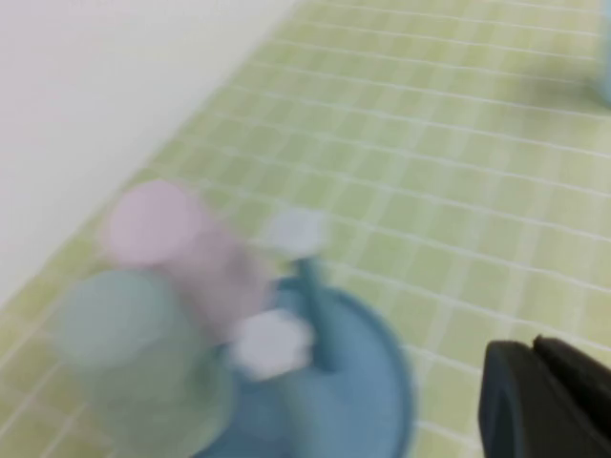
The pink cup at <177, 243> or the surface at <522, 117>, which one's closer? The pink cup at <177, 243>.
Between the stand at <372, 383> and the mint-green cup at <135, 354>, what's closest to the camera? The mint-green cup.
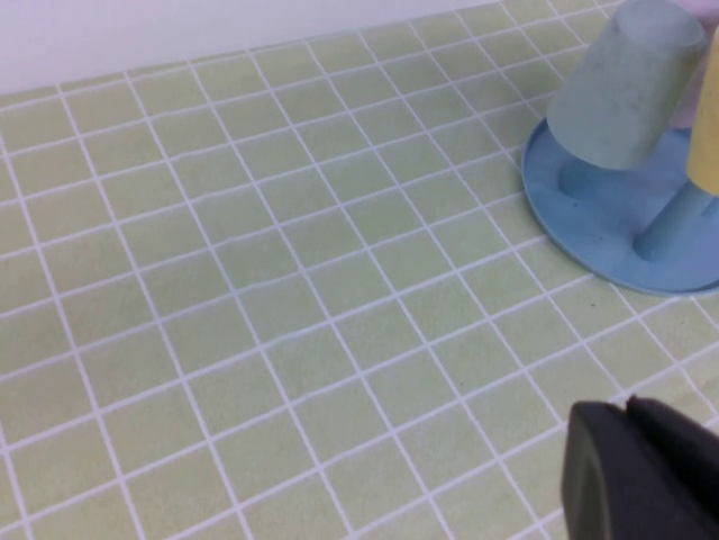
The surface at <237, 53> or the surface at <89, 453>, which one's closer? The surface at <89, 453>.
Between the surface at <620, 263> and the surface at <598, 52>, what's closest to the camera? The surface at <598, 52>.
